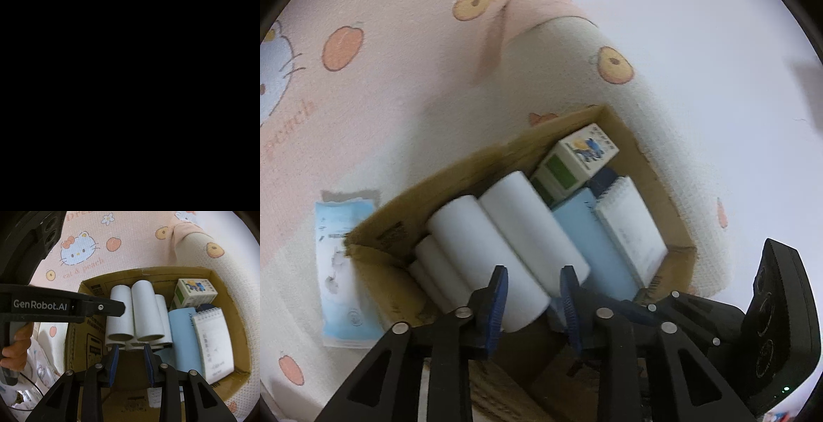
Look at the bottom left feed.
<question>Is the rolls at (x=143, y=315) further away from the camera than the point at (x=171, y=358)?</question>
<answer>no</answer>
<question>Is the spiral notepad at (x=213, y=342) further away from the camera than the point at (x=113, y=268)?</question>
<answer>no</answer>
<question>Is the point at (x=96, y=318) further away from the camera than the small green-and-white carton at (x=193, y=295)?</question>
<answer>yes</answer>
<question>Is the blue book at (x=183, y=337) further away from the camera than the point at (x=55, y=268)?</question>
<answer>no</answer>
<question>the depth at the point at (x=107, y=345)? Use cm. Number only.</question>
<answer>16.9</answer>
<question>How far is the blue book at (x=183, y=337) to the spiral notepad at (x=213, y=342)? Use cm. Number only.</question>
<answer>5.5</answer>
